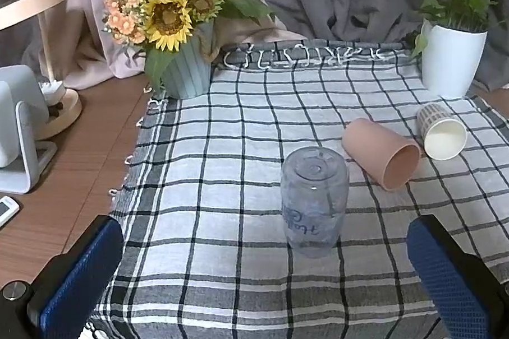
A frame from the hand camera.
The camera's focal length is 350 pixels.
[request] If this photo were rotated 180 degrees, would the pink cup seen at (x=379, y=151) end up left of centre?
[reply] yes
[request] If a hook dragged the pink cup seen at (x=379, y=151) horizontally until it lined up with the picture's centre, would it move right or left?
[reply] left
